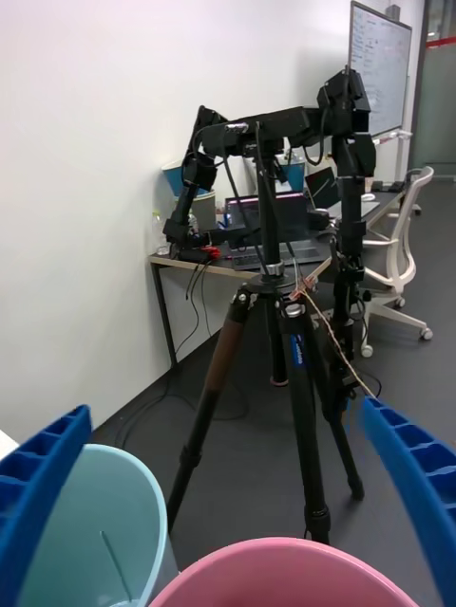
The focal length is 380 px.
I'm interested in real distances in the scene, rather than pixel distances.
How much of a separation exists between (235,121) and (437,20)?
6.394 m

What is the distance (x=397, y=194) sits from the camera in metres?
2.299

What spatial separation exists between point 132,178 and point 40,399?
99.6cm

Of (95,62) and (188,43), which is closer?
(95,62)

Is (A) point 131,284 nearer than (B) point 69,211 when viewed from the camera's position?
No

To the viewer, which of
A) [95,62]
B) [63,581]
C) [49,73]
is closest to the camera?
[63,581]

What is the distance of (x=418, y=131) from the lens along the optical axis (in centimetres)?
556.2

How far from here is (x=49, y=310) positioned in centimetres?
142.5

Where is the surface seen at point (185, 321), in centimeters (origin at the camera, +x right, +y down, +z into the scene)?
(-21.3, 8.7, 209.1)

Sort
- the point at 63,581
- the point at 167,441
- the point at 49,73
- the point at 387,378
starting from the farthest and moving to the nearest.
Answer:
the point at 387,378 > the point at 167,441 > the point at 49,73 > the point at 63,581

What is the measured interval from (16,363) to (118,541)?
4.002 feet

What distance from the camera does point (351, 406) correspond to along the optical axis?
170.6cm

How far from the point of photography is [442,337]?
2113 mm

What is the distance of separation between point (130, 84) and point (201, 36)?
54.8 cm

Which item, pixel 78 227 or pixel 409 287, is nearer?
pixel 78 227

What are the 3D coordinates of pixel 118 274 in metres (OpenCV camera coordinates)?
(-0.468, -0.142, 1.657)

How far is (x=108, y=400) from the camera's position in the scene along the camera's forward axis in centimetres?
175.4

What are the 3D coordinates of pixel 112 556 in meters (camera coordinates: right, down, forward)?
(-0.104, 0.234, 0.344)

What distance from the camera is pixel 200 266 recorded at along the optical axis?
1576 mm

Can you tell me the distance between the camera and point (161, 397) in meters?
1.892

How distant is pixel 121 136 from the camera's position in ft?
5.025

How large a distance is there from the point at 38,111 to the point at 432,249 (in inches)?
125.76

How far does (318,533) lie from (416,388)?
48.92 inches
